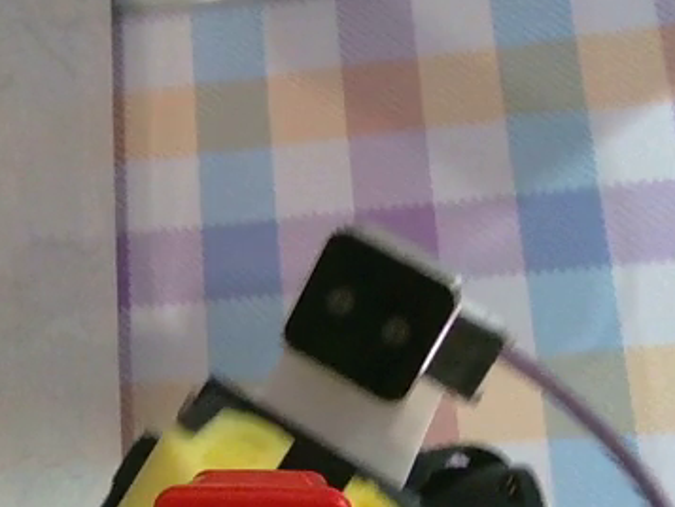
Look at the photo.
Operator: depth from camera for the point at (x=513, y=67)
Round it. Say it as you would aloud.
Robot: Thirty-five inches.
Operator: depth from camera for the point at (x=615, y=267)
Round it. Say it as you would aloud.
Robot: Thirty-three inches.
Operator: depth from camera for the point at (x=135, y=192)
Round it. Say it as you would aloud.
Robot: Thirty-four inches.
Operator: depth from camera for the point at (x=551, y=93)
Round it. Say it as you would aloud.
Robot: Thirty-four inches.
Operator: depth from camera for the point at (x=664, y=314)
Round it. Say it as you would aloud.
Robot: Thirty-two inches.
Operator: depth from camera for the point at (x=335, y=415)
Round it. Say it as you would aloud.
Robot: Eight inches.
